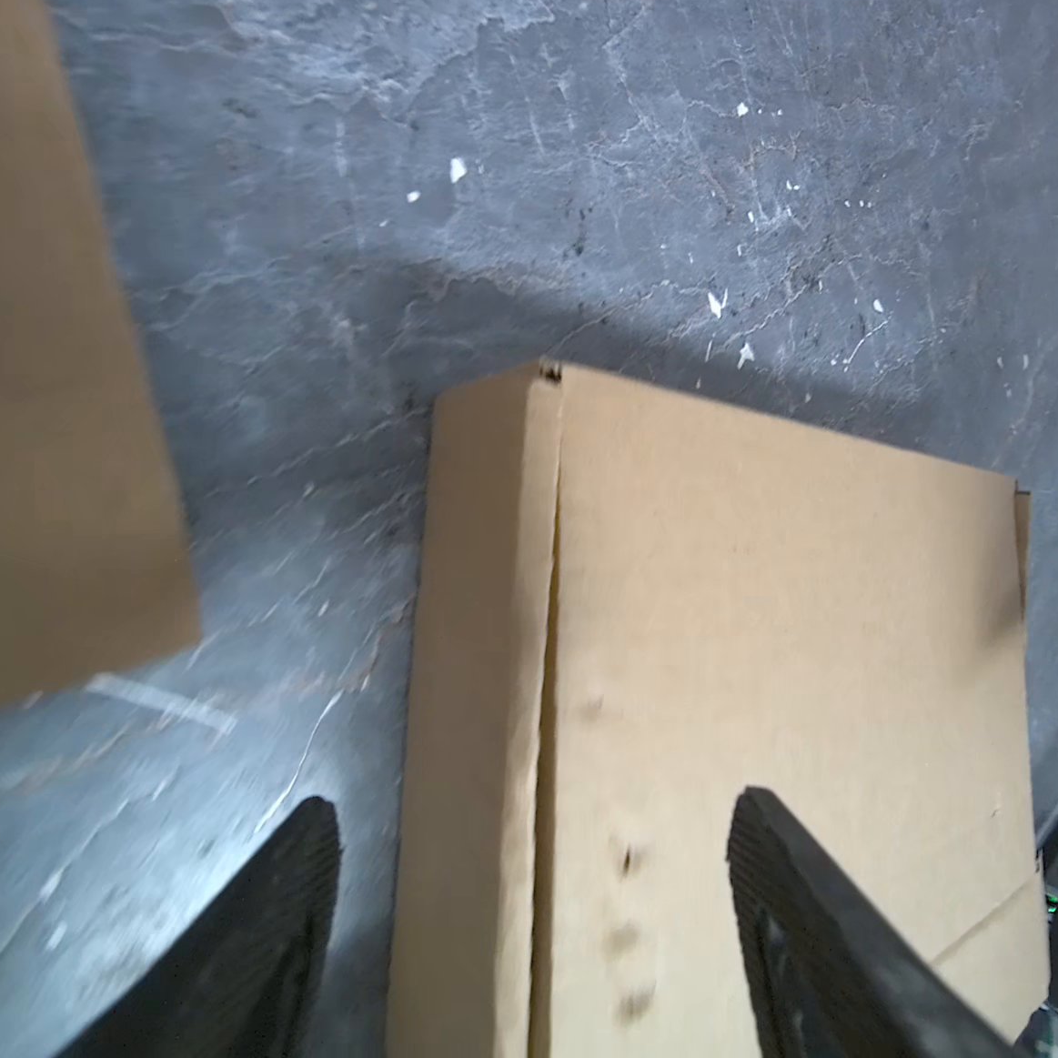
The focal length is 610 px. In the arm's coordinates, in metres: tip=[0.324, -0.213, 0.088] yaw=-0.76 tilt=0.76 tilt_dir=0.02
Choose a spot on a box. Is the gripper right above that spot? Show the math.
Box: at (723, 597)
Going straight down, the gripper lands at: (367, 708)
Offset right in the picture ≈ 0.074 m
Offset up in the picture ≈ 0.026 m
Picture right, in the arm's axes = (cos(yaw), sin(yaw)) = (cos(-0.76), sin(-0.76)) = (0.725, -0.689)
Picture up, in the arm's axes = (-sin(yaw), cos(yaw)) = (0.689, 0.725)
Move = offset right * picture right + offset up * picture up = 0.074 * (0.725, -0.689) + 0.026 * (0.689, 0.725) = (0.072, -0.032) m
Target = tip + move = (0.324, -0.213) + (0.072, -0.032) = (0.396, -0.245) m
Distance to move = sqrt(0.072^2 + (-0.032)^2) = 0.079 m
Lined up (within 0.02 m)? 0.079 >= 0.02, so no
